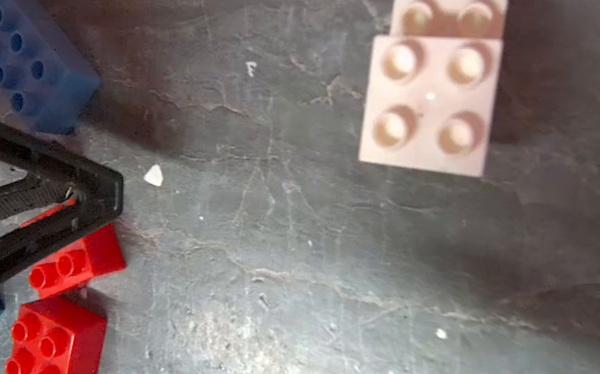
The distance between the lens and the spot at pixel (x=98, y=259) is 19.0 cm.
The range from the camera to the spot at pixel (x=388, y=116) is 12.3 cm.
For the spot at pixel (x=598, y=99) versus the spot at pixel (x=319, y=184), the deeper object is the spot at pixel (x=319, y=184).
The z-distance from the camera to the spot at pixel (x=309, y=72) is 17.4 cm.
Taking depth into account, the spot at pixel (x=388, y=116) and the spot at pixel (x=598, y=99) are 6.9 cm apart.
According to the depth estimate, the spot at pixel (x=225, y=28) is 18.6 cm from the camera.
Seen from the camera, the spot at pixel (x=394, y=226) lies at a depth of 16.3 cm.
